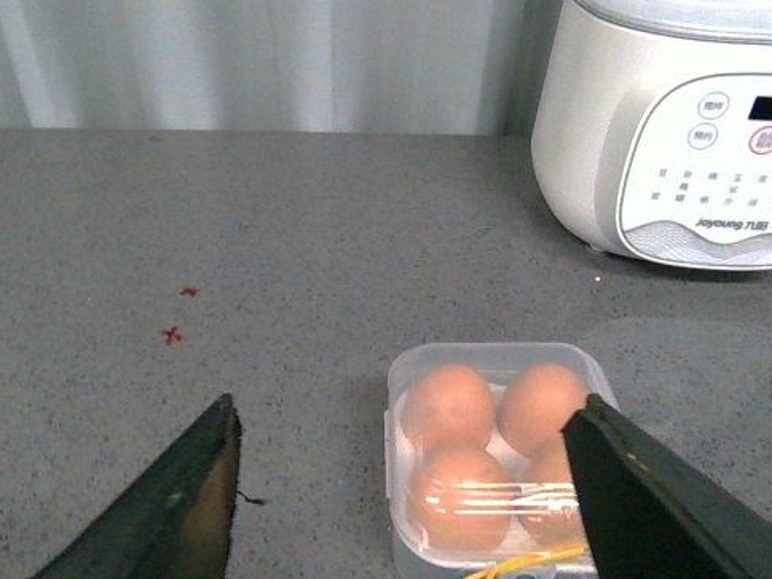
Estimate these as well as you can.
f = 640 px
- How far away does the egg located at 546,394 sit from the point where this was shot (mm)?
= 281
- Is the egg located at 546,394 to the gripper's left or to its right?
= right
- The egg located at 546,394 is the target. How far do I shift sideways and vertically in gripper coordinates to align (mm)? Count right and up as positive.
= [82, -113]
